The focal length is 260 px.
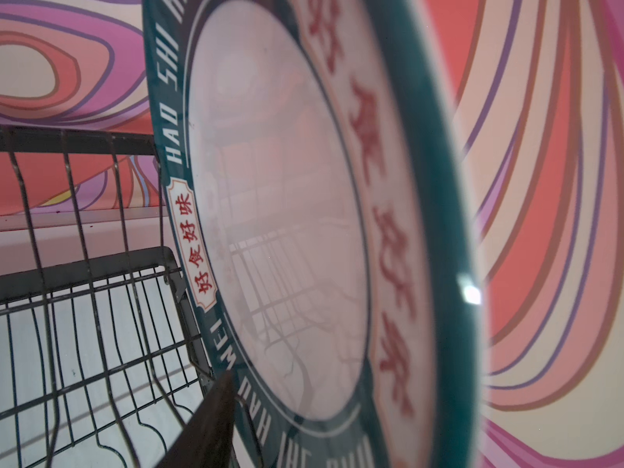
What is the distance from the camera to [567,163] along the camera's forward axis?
0.17 metres

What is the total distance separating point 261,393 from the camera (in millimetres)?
131

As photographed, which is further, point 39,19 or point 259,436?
point 39,19

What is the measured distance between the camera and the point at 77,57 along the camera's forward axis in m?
0.24

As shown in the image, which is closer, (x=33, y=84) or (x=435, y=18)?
(x=435, y=18)

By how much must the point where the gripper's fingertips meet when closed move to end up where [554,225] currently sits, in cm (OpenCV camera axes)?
(15.3, -5.6, 8.1)

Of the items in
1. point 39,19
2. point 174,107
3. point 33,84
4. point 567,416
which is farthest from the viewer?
point 33,84

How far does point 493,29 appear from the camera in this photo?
18.8 centimetres

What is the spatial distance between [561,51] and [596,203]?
8.5 cm

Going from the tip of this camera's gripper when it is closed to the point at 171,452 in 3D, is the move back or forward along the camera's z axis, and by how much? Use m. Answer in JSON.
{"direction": "back", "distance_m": 0.038}

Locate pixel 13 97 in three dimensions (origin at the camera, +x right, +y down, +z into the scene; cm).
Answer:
(-29.6, -12.7, 23.7)

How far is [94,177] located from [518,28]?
0.46 meters

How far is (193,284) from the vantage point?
0.546 feet

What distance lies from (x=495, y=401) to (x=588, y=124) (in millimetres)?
183

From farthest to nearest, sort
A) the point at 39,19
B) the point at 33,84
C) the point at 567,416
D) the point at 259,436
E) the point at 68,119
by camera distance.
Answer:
the point at 68,119
the point at 33,84
the point at 39,19
the point at 567,416
the point at 259,436

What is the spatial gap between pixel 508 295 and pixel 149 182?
44.8cm

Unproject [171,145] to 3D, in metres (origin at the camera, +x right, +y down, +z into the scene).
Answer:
(-0.089, -0.052, 0.159)

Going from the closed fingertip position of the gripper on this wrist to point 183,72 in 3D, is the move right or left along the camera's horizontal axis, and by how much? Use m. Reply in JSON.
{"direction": "left", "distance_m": 0.066}

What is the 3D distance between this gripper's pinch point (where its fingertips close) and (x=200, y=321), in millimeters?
100

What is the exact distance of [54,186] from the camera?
0.32 meters

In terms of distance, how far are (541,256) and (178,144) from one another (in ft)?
0.79

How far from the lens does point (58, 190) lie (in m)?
0.33

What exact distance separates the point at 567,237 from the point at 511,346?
7.9cm

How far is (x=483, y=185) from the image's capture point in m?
0.20

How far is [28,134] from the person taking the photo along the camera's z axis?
0.444 ft

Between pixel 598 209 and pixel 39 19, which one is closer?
pixel 598 209

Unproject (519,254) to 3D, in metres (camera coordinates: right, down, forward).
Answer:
(0.141, 0.013, 0.190)
